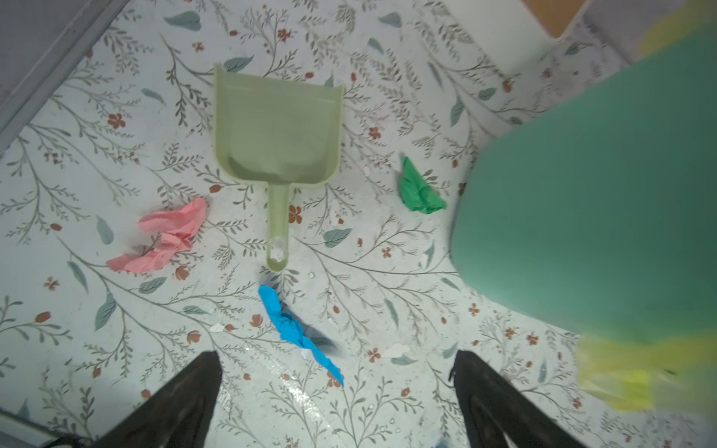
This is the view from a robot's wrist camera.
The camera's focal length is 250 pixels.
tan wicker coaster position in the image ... Not in view.
dustpan position in the image ... [277, 128]
